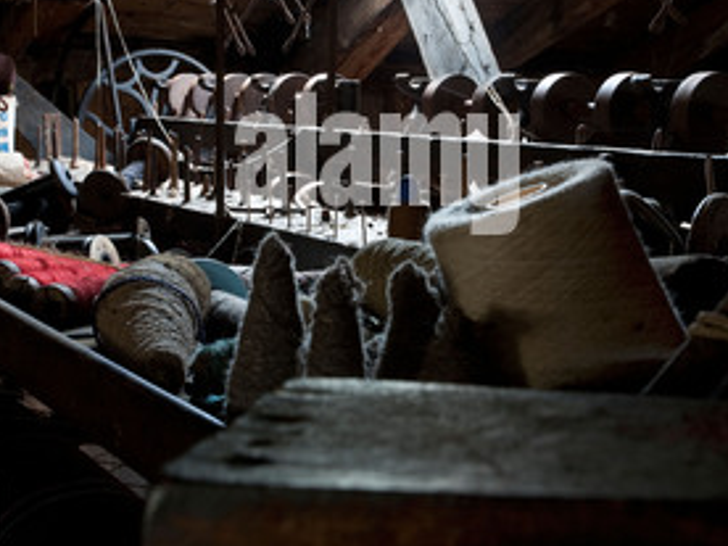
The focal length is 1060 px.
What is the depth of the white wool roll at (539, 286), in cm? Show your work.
Opposite edges: (521, 173), (616, 387)
Actual size ≈ 25.3 cm
Size in pixels = √((616 - 521)² + (387 - 173)²) = 234 px
Distance from the camera = focal length · actual size / size in pixels = 1060 · 25.3 / 234 = 114.6 cm
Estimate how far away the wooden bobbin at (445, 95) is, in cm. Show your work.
Opposite edges: (422, 95), (473, 94)
Actual size ≈ 21.5 cm
Size in pixels = √((473 - 422)² + (95 - 94)²) = 51 px
Distance from the camera = focal length · actual size / size in pixels = 1060 · 21.5 / 51 = 446.9 cm
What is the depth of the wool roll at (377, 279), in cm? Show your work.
Opposite edges: (362, 305), (427, 246)
Actual size ≈ 14.9 cm
Size in pixels = √((427 - 362)² + (305 - 246)²) = 88 px
Distance from the camera = focal length · actual size / size in pixels = 1060 · 14.9 / 88 = 179.5 cm
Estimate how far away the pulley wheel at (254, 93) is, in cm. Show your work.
Opposite edges: (273, 74), (231, 118)
Actual size ≈ 33.4 cm
Size in pixels = √((273 - 231)² + (118 - 74)²) = 61 px
Distance from the camera = focal length · actual size / size in pixels = 1060 · 33.4 / 61 = 580.4 cm
